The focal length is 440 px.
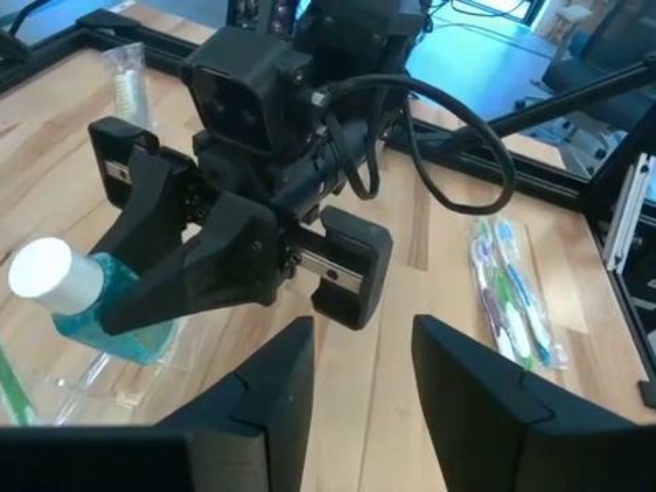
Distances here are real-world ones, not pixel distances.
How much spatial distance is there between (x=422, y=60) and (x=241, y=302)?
307.5 centimetres

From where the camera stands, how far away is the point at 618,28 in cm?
210.0

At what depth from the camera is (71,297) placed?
0.166 m

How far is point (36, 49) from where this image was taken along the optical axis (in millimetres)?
520

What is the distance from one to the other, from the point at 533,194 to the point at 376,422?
43.1cm

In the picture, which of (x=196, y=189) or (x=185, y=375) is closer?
(x=196, y=189)

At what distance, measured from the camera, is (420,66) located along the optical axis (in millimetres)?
2878

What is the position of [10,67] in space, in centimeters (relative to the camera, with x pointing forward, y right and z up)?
(48.7, -35.2, 19.8)

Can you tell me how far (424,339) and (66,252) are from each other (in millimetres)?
138

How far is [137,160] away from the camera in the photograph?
0.728 feet

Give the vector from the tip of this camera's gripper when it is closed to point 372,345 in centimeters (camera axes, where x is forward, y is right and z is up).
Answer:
(26.0, 2.7, -6.3)

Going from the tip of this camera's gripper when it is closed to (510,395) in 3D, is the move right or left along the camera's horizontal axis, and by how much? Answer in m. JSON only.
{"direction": "right", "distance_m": 0.017}

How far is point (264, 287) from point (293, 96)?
9.0cm

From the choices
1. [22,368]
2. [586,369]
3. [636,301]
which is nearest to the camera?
[22,368]

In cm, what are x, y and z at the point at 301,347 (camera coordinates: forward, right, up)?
(8.4, -0.5, -1.9)

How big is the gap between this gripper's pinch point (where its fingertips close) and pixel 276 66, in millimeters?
130

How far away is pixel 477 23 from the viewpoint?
147.86 inches

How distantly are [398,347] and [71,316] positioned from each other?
10.42 inches

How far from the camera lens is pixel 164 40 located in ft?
2.022

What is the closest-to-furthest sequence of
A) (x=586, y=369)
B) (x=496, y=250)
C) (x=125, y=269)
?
(x=125, y=269)
(x=586, y=369)
(x=496, y=250)

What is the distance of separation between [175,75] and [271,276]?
1.587 ft

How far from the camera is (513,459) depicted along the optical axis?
0.201ft

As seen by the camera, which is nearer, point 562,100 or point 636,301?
point 562,100

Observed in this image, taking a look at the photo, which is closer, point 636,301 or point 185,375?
point 185,375

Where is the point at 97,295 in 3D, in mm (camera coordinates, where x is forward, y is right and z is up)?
(175, -91, -20)

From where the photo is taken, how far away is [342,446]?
304mm

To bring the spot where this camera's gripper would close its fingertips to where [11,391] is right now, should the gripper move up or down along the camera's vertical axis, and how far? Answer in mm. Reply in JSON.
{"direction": "down", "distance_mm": 47}
